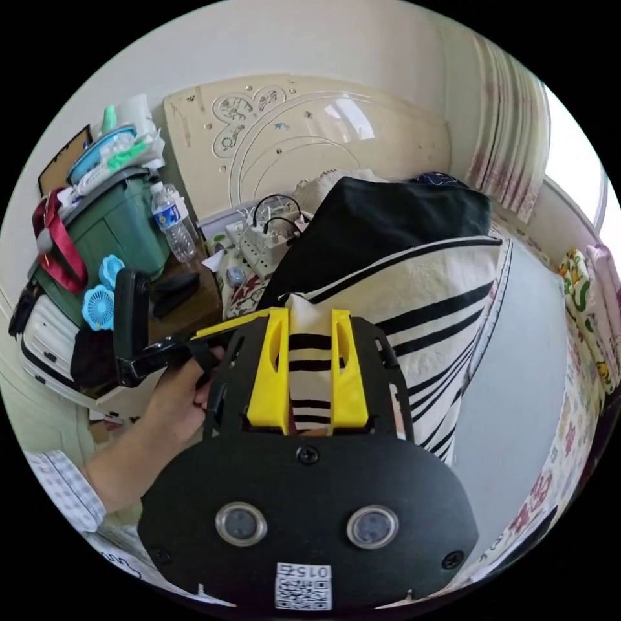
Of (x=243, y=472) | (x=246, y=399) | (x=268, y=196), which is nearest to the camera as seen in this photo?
(x=243, y=472)

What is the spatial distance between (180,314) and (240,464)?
493 mm

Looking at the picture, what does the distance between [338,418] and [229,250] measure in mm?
638

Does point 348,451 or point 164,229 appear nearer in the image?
point 348,451

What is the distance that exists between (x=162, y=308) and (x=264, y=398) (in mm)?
519

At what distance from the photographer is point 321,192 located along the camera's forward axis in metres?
0.600

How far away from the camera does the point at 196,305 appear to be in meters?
0.427

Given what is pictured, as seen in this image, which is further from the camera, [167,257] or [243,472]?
[167,257]

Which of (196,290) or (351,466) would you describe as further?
(196,290)

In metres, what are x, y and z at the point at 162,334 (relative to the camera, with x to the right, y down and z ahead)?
(-0.388, 0.053, 0.380)

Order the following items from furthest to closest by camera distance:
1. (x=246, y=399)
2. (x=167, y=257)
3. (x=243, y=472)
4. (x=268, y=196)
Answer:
(x=268, y=196)
(x=167, y=257)
(x=246, y=399)
(x=243, y=472)

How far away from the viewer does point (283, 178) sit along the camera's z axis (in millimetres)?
726

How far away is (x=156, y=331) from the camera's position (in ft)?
1.265

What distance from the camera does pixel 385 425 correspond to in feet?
0.184

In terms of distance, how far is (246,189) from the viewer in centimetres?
69.0

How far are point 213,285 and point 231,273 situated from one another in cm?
6.3

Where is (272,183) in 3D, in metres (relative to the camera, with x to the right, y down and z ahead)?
(-0.183, -0.617, 0.721)

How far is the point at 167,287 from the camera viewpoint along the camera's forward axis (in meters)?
0.408

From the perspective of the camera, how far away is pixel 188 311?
417mm

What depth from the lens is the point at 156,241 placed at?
1.491 feet

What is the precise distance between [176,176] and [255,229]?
1.599ft

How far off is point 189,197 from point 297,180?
51.6 centimetres

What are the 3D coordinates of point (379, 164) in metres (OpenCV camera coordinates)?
(0.439, -0.956, 0.885)
